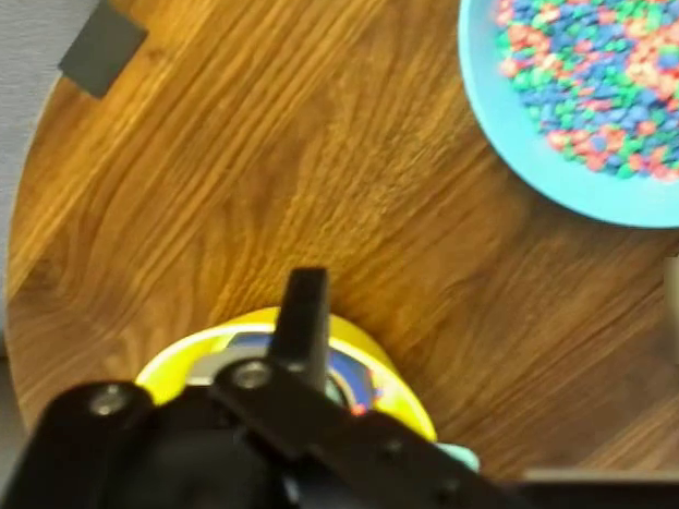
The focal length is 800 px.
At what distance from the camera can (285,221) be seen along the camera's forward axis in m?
0.457

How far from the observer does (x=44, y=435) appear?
0.104m

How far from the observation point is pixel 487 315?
1.530 feet

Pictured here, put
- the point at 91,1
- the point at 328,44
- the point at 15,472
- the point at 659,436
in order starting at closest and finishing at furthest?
the point at 15,472 → the point at 328,44 → the point at 659,436 → the point at 91,1

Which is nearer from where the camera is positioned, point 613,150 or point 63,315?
point 613,150

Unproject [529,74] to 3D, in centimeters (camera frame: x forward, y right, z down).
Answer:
(36.0, 8.7, -8.3)

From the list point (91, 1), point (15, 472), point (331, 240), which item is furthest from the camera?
point (91, 1)

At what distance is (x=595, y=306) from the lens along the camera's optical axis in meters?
0.453

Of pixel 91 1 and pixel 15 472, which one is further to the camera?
pixel 91 1

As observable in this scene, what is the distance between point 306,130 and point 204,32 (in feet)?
0.238

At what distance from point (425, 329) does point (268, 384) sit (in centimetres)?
37.0

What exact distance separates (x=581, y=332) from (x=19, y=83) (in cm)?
95.3

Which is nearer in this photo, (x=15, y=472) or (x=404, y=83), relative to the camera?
(x=15, y=472)

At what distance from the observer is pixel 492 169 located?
421 millimetres

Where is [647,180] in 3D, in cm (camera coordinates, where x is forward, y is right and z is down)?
(36.5, 14.5, -3.5)

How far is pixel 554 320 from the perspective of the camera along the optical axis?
461 millimetres

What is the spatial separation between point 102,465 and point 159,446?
14mm

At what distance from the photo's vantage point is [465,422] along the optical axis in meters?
0.509

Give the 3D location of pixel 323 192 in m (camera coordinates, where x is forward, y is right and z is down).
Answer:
(0.444, -0.009, -0.035)

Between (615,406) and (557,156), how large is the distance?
7.67 inches

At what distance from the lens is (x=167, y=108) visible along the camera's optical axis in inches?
17.08

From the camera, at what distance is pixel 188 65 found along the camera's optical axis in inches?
16.54

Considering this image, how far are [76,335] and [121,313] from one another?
0.124 feet
